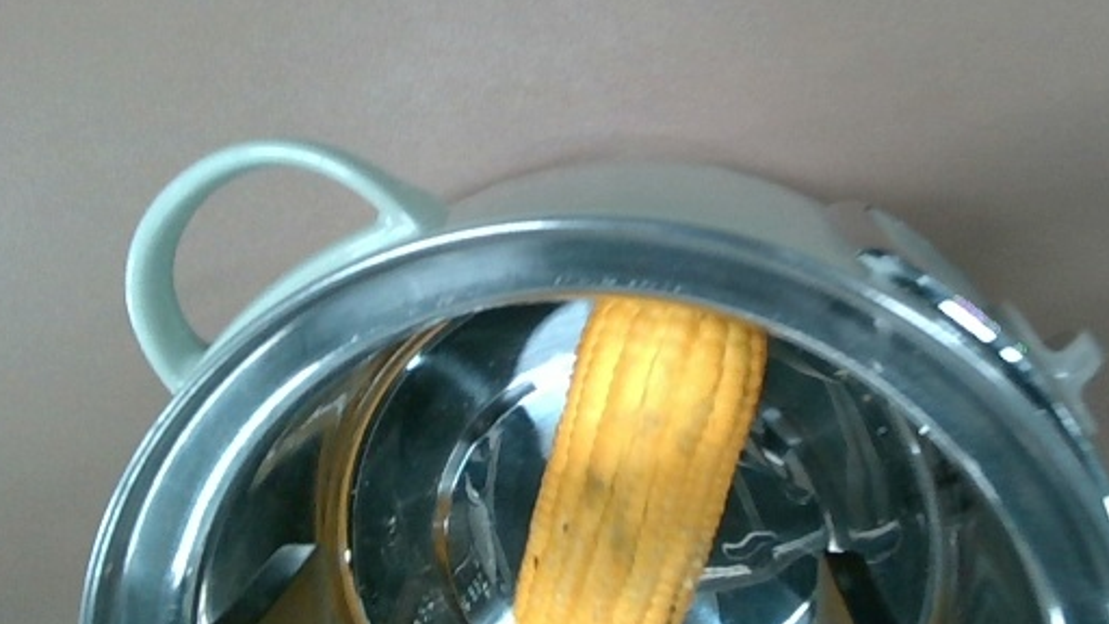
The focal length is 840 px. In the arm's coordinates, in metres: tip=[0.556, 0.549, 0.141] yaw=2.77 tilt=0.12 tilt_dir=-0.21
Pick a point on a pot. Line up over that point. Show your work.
Pot: pixel (367, 417)
Where the gripper would land: (612, 480)
Offset right in the image: about -0.073 m
Offset up in the image: about 0.008 m
Image right, in the arm's axes = (cos(yaw), sin(yaw)) = (cos(2.77), sin(2.77)) = (-0.932, 0.363)
Image up, in the arm's axes = (-sin(yaw), cos(yaw)) = (-0.363, -0.932)
Move = offset right * image right + offset up * image up = -0.073 * (-0.932, 0.363) + 0.008 * (-0.363, -0.932) = (0.065, -0.034) m
New position = tip + move = (0.556, 0.549) + (0.065, -0.034) = (0.621, 0.515) m
Length of the move = sqrt(0.065^2 + (-0.034)^2) = 0.073 m
Lined up already (within 0.02 m)? 0.073 >= 0.02, so no
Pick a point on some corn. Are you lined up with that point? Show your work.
Corn: pixel (666, 373)
Where the gripper would land: (612, 480)
Offset right in the image: about 0.014 m
Offset up in the image: about 0.029 m
Image right, in the arm's axes = (cos(yaw), sin(yaw)) = (cos(2.77), sin(2.77)) = (-0.932, 0.363)
Image up, in the arm's axes = (-sin(yaw), cos(yaw)) = (-0.363, -0.932)
Move = offset right * image right + offset up * image up = 0.014 * (-0.932, 0.363) + 0.029 * (-0.363, -0.932) = (-0.024, -0.022) m
New position = tip + move = (0.556, 0.549) + (-0.024, -0.022) = (0.532, 0.527) m
Length of the move = sqrt((-0.024)^2 + (-0.022)^2) = 0.033 m
Lined up (within 0.02 m)? 0.033 >= 0.02, so no
